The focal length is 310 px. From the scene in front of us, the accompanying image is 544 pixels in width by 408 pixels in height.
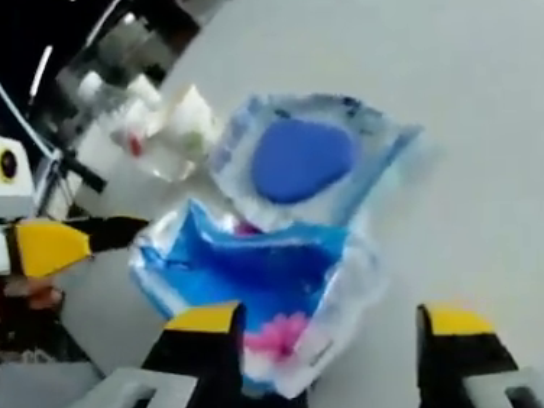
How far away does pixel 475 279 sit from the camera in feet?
0.42

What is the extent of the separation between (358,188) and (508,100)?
0.12 meters

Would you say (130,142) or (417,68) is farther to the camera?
(130,142)

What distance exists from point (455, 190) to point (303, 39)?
12.86 inches

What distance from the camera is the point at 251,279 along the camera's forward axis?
0.515 feet

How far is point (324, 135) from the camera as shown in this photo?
0.771ft

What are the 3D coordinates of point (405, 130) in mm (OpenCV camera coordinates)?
(87, -48, 184)

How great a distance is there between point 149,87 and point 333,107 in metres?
0.61

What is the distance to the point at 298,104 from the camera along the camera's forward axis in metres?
0.28

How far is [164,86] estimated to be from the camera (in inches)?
31.09

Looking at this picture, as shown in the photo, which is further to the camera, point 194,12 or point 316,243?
point 194,12

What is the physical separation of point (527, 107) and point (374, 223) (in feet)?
0.43

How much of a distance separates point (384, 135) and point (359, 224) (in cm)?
6.7

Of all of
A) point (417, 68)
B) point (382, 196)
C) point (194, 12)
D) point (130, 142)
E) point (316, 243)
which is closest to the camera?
point (316, 243)

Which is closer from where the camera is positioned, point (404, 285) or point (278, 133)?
point (404, 285)

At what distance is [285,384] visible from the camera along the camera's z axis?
0.334ft

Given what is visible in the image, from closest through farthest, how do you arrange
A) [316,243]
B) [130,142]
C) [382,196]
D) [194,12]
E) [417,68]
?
[316,243] < [382,196] < [417,68] < [130,142] < [194,12]

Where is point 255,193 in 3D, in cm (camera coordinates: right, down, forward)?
(-1.4, -0.9, 25.8)

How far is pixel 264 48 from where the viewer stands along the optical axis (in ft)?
1.49

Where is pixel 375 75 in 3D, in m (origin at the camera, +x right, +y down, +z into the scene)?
(0.092, -0.117, 0.251)

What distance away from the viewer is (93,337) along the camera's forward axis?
370 mm

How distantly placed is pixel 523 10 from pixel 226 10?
97.6cm

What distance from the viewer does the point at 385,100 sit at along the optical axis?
8.97 inches
